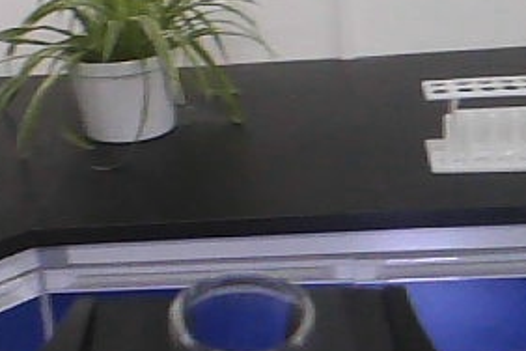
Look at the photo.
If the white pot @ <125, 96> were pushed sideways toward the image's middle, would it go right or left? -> Right
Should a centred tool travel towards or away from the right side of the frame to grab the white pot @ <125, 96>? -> Away from
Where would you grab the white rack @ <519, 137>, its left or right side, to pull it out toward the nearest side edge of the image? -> Right
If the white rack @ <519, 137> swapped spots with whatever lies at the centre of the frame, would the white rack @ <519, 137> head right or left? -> Left
